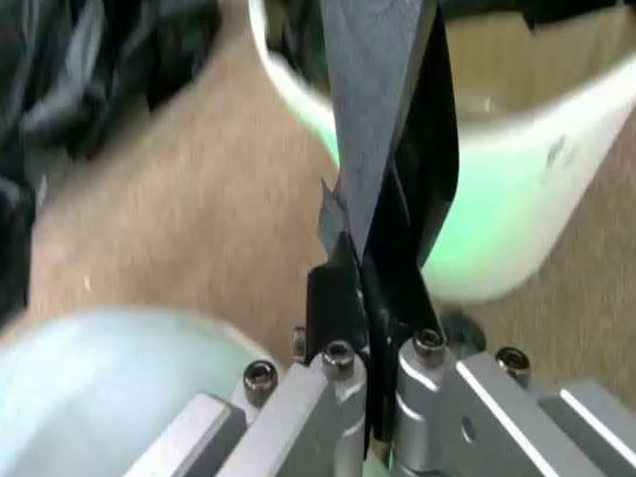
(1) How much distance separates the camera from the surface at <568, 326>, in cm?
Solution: 36.0 centimeters
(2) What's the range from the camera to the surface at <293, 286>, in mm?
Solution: 481 millimeters
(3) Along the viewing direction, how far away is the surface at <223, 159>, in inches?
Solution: 22.6 inches
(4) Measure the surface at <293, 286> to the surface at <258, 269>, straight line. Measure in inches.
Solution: 2.2 inches
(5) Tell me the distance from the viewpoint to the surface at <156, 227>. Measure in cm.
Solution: 59.2 centimeters
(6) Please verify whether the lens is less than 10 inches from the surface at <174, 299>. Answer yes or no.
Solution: no
